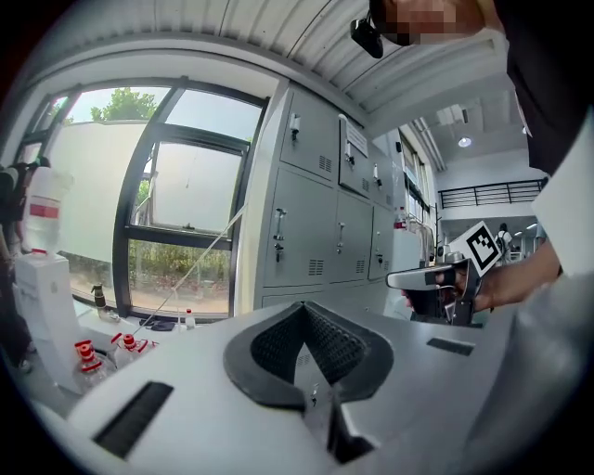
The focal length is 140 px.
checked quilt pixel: not in frame
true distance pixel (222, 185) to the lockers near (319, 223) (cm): 92.3
